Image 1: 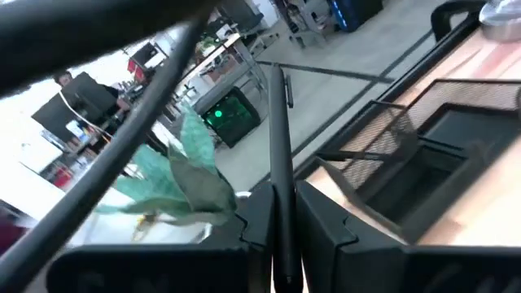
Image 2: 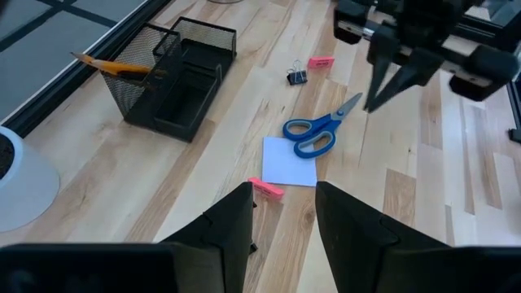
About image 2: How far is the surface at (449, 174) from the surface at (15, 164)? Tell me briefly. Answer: 0.56 m or so.
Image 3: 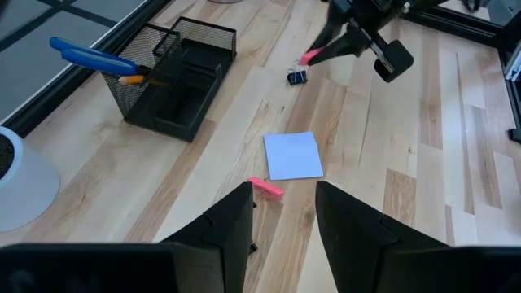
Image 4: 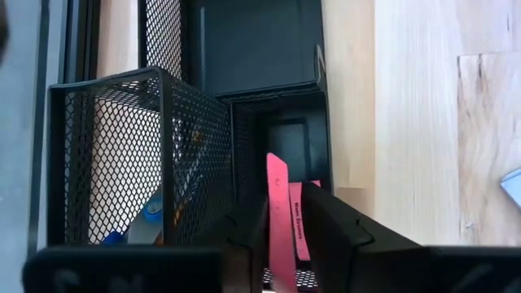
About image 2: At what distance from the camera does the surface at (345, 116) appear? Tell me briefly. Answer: 0.45 m, roughly.
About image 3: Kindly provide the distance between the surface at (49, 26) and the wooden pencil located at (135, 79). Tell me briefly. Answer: Best guess: 1.95 m.
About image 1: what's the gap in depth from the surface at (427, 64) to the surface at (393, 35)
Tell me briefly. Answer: Estimated 2.10 m.
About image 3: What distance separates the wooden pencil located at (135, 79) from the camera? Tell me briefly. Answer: 0.29 m or so.
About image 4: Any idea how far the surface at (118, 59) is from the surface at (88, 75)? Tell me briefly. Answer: About 0.03 m apart.
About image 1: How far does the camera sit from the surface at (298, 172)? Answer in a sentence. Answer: The camera is 0.46 m from the surface at (298, 172).
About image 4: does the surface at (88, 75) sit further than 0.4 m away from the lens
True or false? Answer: false
